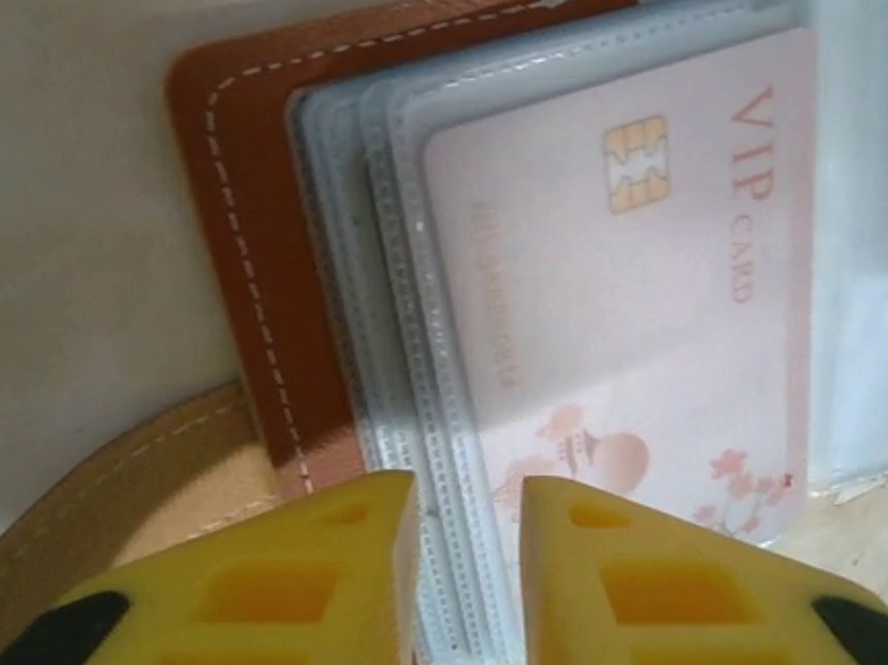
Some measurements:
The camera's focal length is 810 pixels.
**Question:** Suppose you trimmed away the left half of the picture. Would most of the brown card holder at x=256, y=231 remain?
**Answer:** No.

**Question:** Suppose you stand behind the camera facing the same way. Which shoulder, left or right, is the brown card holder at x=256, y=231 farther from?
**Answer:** Right.

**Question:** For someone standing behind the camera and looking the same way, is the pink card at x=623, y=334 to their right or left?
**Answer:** Right.

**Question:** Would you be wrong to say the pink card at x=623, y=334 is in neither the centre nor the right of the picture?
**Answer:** Yes.

